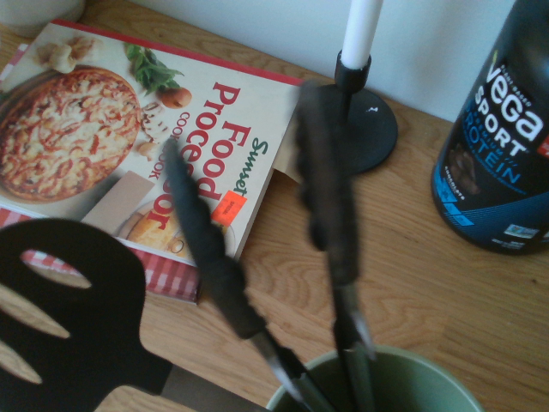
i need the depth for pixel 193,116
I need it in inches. It's roughly 18.8 in from the lens.
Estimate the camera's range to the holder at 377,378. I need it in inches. Looks like 11.7 in.
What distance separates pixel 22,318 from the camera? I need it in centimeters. Close to 42.0 cm.
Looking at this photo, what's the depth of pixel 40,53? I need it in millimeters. Somewhere near 512 mm.
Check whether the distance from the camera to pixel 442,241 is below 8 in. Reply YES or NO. NO
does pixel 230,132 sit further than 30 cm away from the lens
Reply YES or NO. YES
